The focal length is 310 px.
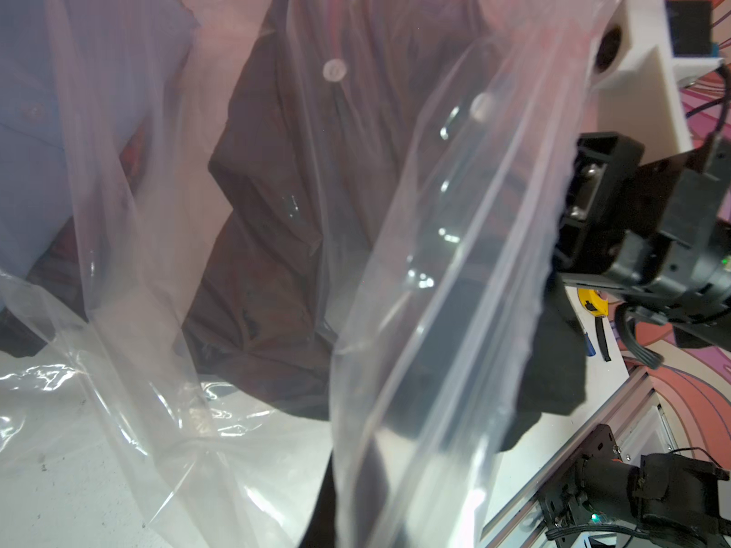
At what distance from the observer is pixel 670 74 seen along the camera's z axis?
5.46 inches

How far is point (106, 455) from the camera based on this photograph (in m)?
0.202

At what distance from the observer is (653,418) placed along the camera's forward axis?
2.035ft

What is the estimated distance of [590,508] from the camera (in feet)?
1.397

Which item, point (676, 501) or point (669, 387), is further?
point (669, 387)

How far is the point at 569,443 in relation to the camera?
47.4 cm

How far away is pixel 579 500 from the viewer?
429 mm

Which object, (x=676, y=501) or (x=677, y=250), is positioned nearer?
(x=677, y=250)

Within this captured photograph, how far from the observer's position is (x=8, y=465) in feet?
0.593

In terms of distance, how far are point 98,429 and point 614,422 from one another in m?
0.711

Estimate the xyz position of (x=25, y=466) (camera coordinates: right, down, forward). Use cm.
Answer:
(-21.7, 11.5, 18.5)

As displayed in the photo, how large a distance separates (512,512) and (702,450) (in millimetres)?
479

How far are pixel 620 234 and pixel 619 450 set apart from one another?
1.895 ft

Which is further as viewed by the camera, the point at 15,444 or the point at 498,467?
the point at 498,467

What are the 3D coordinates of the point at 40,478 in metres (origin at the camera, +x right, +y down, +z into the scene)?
(-0.209, 0.124, 0.187)

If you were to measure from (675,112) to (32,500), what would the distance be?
40.2 cm

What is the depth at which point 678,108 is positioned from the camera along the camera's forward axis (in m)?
0.139
